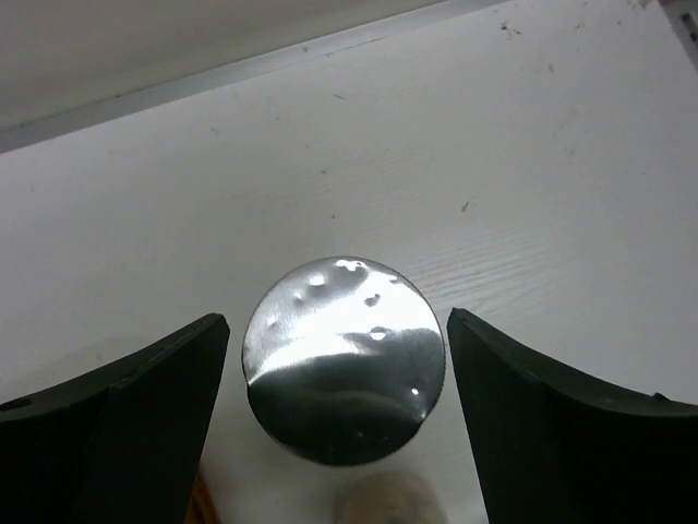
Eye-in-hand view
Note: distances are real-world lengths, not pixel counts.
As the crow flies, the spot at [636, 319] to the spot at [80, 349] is 352 millimetres.
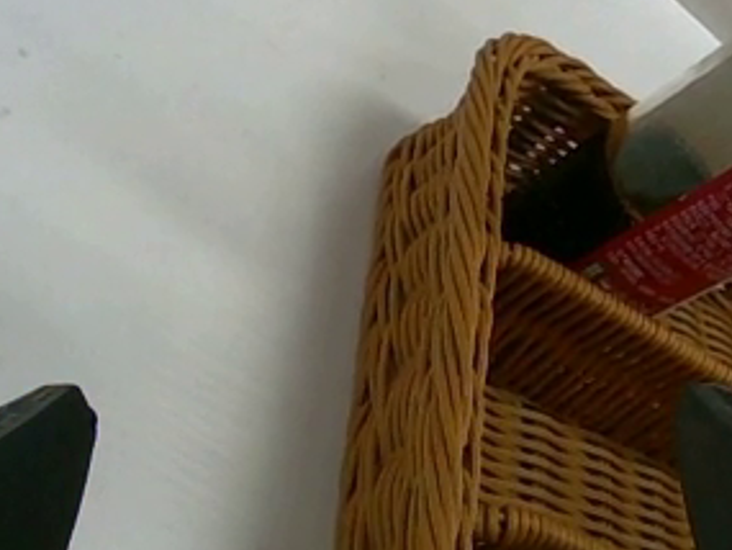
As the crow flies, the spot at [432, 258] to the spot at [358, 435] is 57 millimetres.
